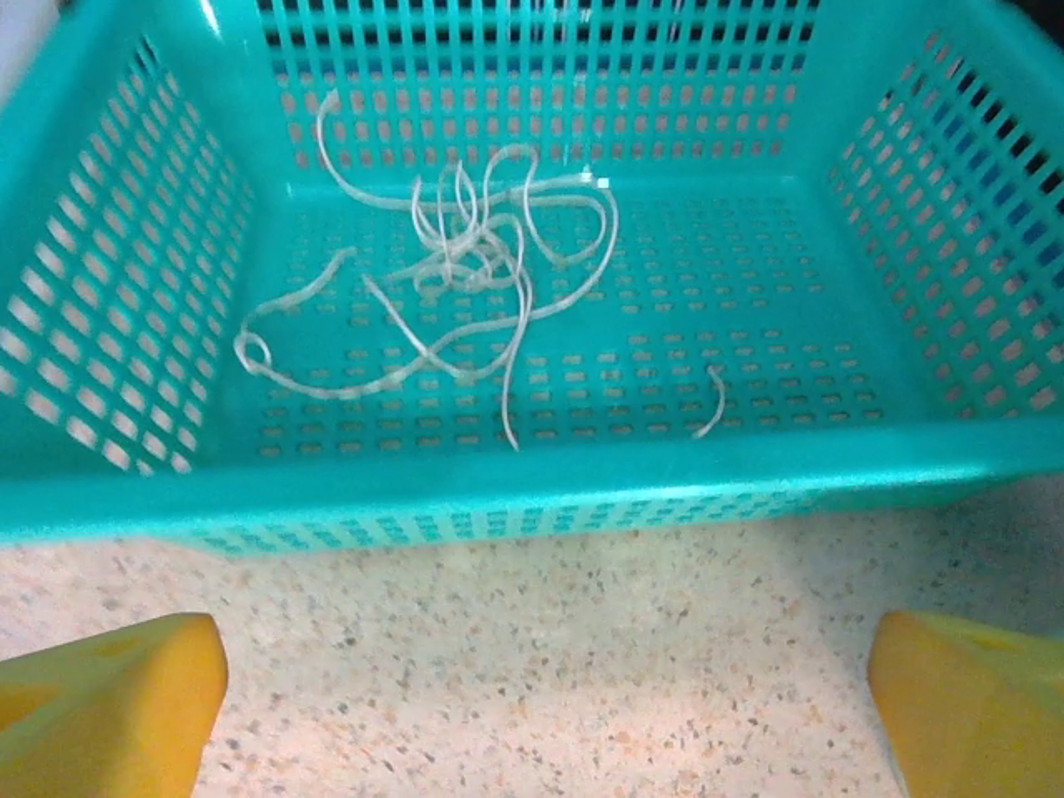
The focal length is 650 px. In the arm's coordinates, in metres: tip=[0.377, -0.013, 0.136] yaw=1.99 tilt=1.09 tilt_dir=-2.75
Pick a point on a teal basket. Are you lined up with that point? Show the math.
Teal basket: pixel (499, 499)
Spot straight below the gripper: (522, 768)
Offset right in the picture ≈ -0.008 m
Offset up in the picture ≈ 0.034 m
Picture right, in the arm's axes = (cos(yaw), sin(yaw)) = (cos(1.99), sin(1.99)) = (-0.407, 0.913)
Picture up, in the arm's axes = (-sin(yaw), cos(yaw)) = (-0.913, -0.407)
Move = offset right × picture right + offset up × picture up = -0.008 × (-0.407, 0.913) + 0.034 × (-0.913, -0.407) = (-0.028, -0.021) m
Target = tip + move = (0.377, -0.013) + (-0.028, -0.021) = (0.349, -0.034) m
Distance to move = √((-0.028)² + (-0.021)²) = 0.035 m
Lined up (within 0.02 m)? 0.035 ≥ 0.02, so no
